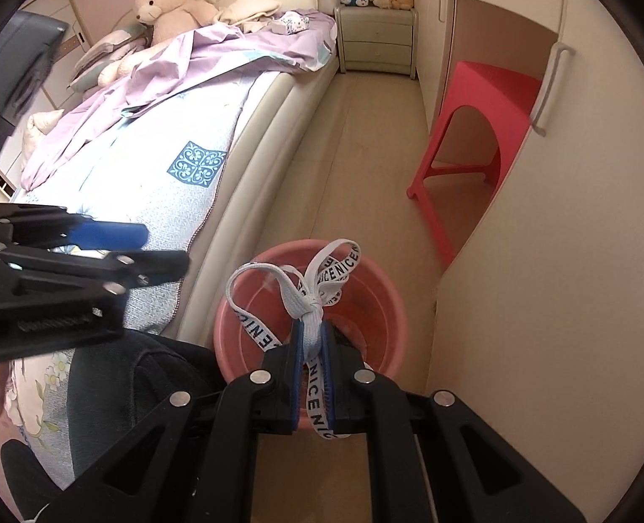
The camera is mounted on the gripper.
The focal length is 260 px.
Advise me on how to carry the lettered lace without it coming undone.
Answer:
Grip it gently at the knot and avoid pulling on the loose ends.
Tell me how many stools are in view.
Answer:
There is one stool in view.
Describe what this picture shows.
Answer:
A black gripper holds a tied white lace with black lettering above a pink bucket on a bedroom floor, with a bed on the left and a red stool by a pale cabinet door on the right.
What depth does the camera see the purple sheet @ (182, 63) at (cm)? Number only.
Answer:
44.9
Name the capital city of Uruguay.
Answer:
The capital city of Uruguay is Montevideo.
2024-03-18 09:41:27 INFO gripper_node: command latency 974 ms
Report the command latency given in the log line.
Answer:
The command latency is 974 ms.
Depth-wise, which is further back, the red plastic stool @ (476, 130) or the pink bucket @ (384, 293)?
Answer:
red plastic stool
